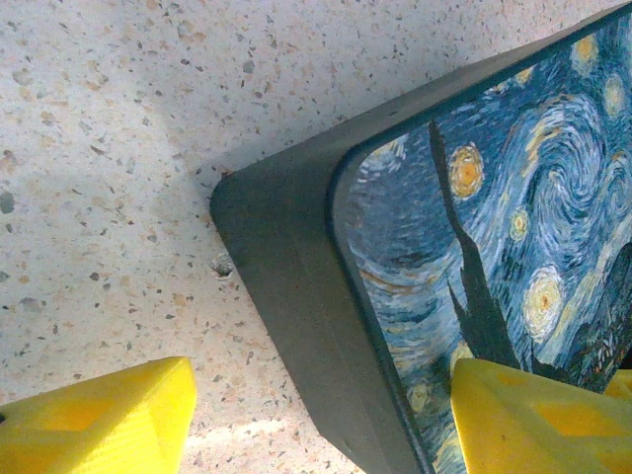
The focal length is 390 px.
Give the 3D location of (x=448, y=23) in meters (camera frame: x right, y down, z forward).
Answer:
(0.067, -0.108, 0.193)

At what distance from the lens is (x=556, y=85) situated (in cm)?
10.7

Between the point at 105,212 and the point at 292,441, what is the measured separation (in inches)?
4.55

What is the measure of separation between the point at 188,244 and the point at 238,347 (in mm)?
43

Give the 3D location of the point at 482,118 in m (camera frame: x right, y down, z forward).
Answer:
(0.039, -0.028, 0.090)

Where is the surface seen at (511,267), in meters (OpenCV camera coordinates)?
(0.052, 0.008, 0.103)

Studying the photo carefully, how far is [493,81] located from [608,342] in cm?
12.0

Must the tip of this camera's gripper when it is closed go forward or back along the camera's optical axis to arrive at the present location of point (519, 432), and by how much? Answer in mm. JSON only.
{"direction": "back", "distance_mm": 30}

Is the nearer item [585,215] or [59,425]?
[59,425]

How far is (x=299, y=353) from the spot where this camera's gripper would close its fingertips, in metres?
0.032

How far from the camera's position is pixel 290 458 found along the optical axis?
15.9cm

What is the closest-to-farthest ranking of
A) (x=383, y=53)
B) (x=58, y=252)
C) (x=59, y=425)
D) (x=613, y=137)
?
(x=59, y=425)
(x=58, y=252)
(x=613, y=137)
(x=383, y=53)

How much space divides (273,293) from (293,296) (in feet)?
0.053

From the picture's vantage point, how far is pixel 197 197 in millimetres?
130

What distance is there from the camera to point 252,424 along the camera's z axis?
0.148 m

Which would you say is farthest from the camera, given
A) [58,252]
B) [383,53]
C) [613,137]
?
[383,53]

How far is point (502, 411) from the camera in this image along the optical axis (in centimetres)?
6.9

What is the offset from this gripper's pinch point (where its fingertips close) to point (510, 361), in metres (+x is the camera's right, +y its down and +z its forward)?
(0.054, 0.001, 0.015)

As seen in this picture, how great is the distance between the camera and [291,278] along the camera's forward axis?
0.097 meters

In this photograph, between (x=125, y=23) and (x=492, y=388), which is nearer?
(x=492, y=388)

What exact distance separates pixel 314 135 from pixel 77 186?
3.34 inches

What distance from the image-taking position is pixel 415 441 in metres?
0.087

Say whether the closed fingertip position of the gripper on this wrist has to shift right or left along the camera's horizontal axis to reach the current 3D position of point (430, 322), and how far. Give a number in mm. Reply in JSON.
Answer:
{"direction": "right", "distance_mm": 24}

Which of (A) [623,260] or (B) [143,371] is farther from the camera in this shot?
(A) [623,260]

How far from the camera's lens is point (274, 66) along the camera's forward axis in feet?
0.466

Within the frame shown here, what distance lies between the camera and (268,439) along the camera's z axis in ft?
0.499

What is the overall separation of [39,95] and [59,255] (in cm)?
4.4
